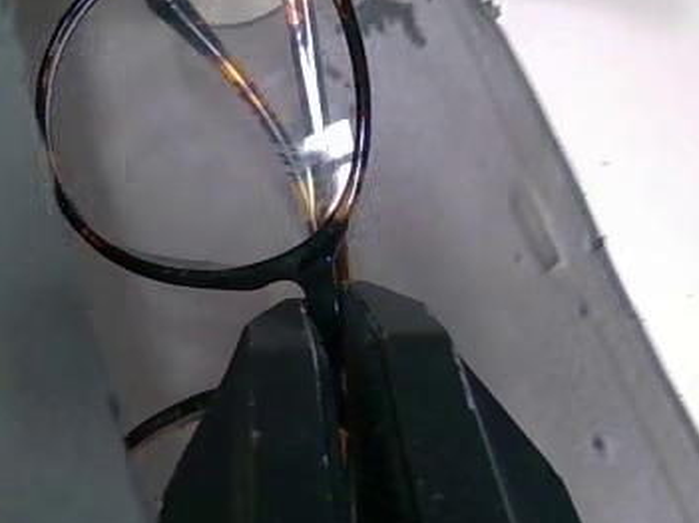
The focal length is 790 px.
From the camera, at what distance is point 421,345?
0.08 m

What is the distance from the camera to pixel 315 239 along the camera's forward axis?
10.6cm

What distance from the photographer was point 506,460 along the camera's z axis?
0.07 metres

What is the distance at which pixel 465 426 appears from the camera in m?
0.07

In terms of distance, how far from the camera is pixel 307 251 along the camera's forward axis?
103 millimetres

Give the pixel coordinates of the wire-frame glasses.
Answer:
(204, 130)

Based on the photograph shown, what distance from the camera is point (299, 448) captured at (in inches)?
2.55

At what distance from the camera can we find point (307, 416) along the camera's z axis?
0.07m

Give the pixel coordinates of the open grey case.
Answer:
[532, 337]

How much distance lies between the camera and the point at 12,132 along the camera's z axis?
117mm
